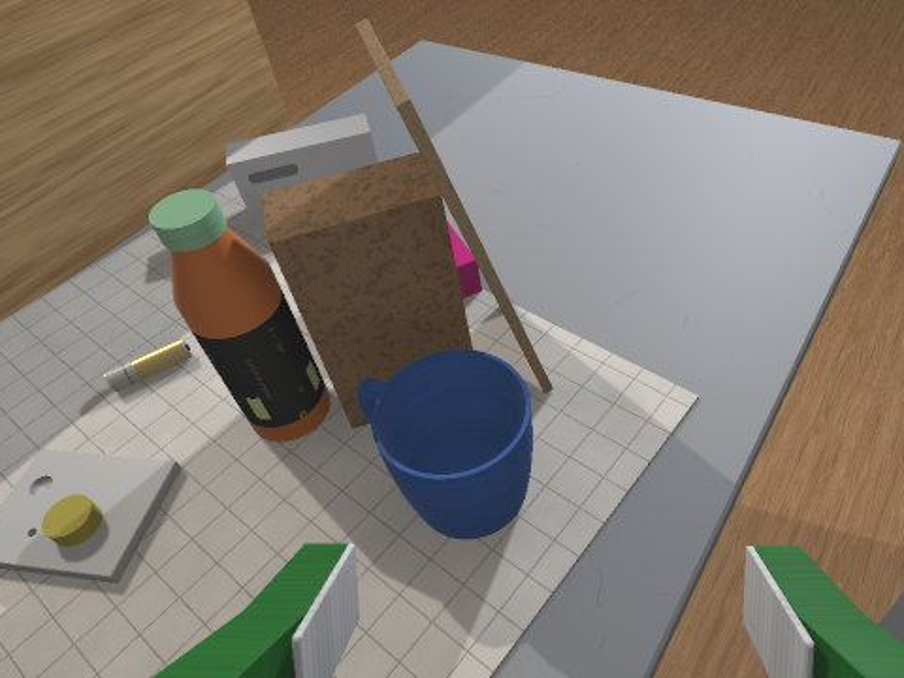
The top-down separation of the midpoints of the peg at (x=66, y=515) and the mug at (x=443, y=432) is 213 millimeters.
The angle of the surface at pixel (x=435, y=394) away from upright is 4°.
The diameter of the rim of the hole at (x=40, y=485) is 13 millimeters.
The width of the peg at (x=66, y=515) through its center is 25 millimeters.
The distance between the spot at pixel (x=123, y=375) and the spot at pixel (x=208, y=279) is 167 millimeters.
